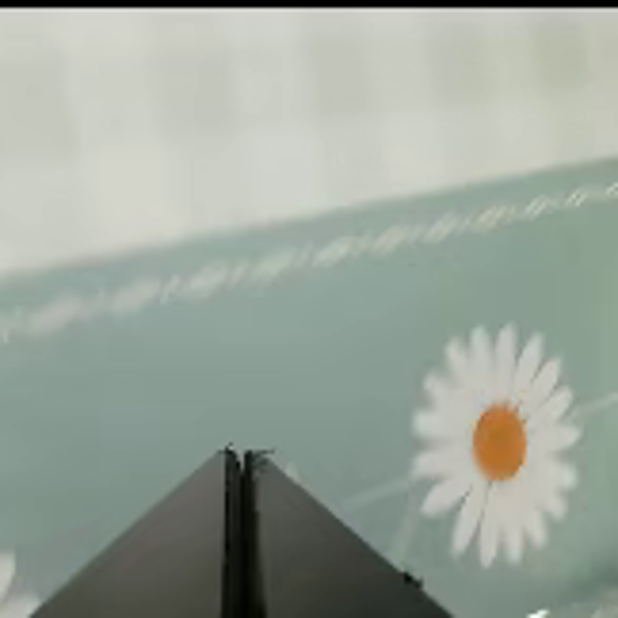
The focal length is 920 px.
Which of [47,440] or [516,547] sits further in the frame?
[516,547]

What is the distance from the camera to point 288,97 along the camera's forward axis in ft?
1.398

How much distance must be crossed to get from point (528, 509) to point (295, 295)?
0.606 feet

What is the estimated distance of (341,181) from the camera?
442mm

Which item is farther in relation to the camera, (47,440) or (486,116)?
(486,116)

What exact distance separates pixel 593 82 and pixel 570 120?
32 millimetres

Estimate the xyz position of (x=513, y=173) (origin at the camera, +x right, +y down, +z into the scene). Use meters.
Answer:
(0.110, -0.073, 0.508)

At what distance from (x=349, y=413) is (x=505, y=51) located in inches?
8.66

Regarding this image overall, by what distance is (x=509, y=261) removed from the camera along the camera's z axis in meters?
0.503

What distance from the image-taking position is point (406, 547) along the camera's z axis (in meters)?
0.452

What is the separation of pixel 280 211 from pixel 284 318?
0.049m

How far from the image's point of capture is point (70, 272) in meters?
0.365

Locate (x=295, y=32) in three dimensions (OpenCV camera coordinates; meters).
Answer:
(-0.006, -0.129, 0.431)

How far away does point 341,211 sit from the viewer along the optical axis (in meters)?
0.442

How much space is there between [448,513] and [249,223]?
0.181m

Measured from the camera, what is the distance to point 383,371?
0.451m

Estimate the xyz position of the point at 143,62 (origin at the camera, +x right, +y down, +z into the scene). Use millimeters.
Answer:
(-70, -104, 386)

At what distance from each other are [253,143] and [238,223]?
0.123 ft

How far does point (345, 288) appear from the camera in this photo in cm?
44.1

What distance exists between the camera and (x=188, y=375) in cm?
39.2

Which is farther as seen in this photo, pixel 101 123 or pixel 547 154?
pixel 547 154
